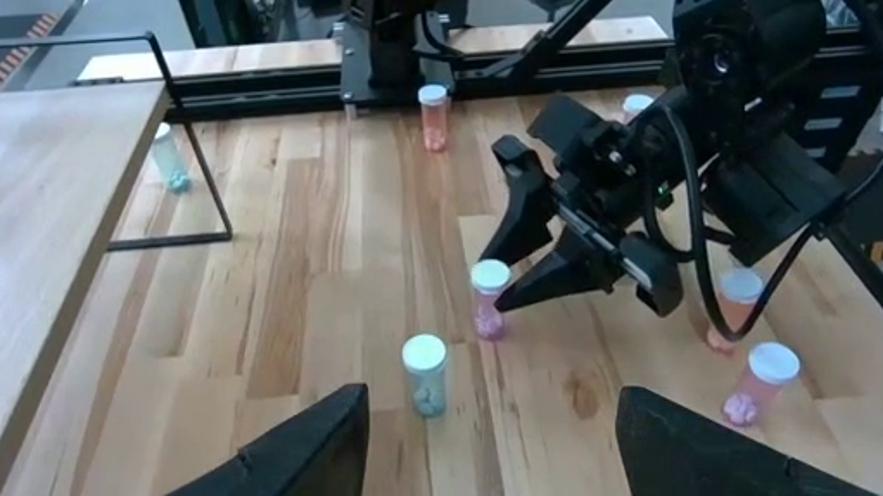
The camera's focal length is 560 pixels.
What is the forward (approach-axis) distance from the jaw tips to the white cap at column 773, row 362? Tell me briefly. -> Around 7.9 inches forward.
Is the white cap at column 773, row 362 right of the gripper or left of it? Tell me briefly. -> That's right.
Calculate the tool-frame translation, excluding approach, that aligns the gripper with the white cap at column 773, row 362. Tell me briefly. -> The gripper should go 6.9 inches right and 3.2 inches down.
